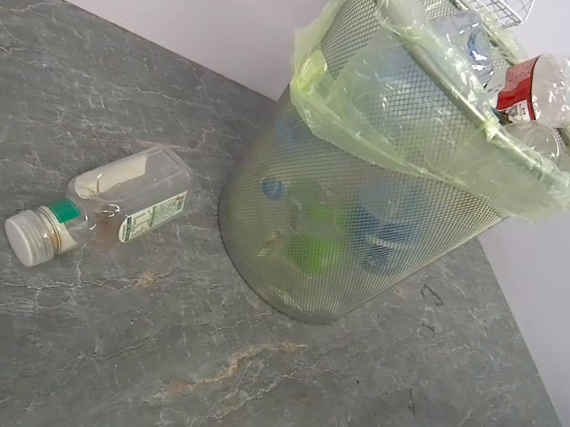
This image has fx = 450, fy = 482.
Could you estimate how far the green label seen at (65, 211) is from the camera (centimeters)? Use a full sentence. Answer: The distance between the lens and the green label seen at (65, 211) is 36.7 centimeters.
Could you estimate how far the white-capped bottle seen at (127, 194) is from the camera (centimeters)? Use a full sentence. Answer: The distance between the lens and the white-capped bottle seen at (127, 194) is 39.6 centimeters.
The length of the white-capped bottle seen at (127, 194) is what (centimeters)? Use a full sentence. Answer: Physically, the white-capped bottle seen at (127, 194) is about 16.3 centimeters in length.
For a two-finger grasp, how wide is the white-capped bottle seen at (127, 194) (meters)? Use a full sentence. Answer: For the white-capped bottle seen at (127, 194), the width is 0.070 meters.
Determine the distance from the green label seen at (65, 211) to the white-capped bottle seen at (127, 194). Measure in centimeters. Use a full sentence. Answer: The direct distance between the green label seen at (65, 211) and the white-capped bottle seen at (127, 194) works out to 5.3 centimeters.
